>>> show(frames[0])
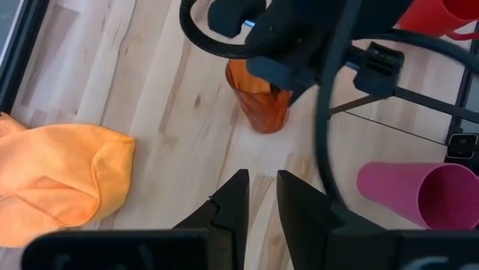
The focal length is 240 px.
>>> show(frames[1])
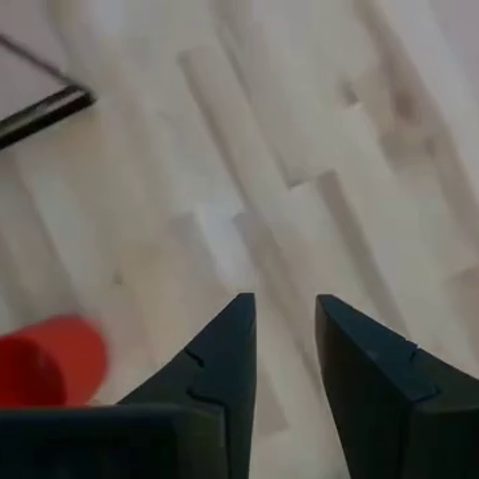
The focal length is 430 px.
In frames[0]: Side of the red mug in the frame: right.
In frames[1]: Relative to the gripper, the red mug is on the left.
